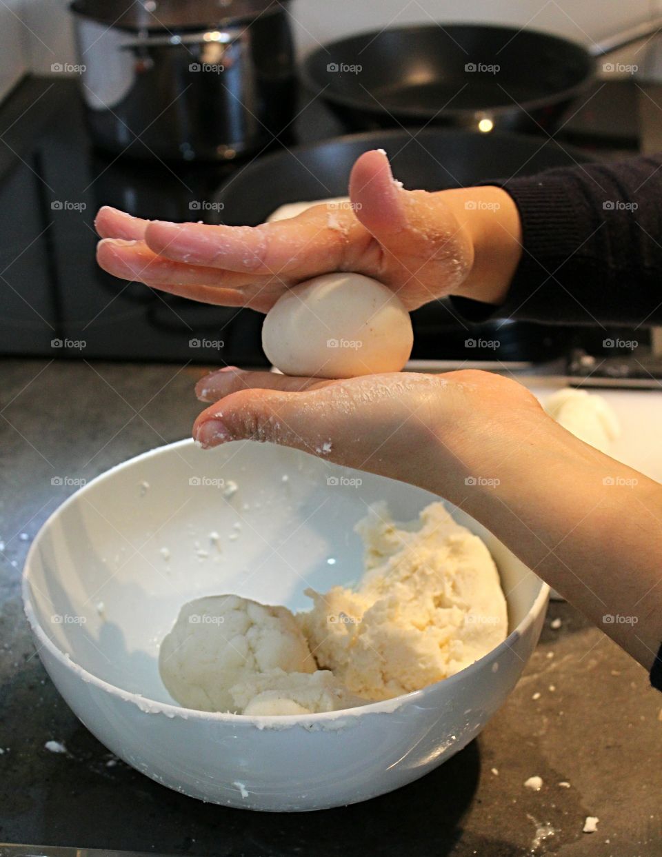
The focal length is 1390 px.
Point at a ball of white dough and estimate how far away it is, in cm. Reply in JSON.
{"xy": [229, 649], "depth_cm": 61.3}
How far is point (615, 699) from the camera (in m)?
0.64
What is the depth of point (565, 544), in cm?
54.5
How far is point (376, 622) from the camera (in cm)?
62.2
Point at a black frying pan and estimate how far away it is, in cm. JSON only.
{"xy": [420, 172], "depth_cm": 100.3}
